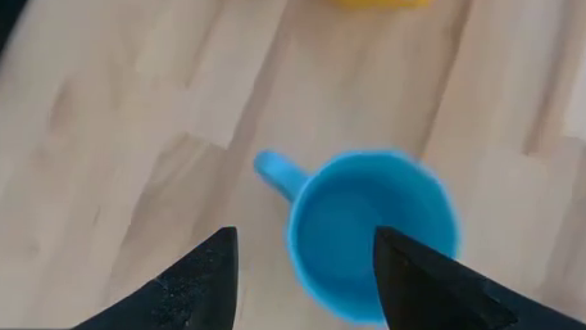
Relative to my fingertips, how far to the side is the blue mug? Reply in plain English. That's 2.3 in right.
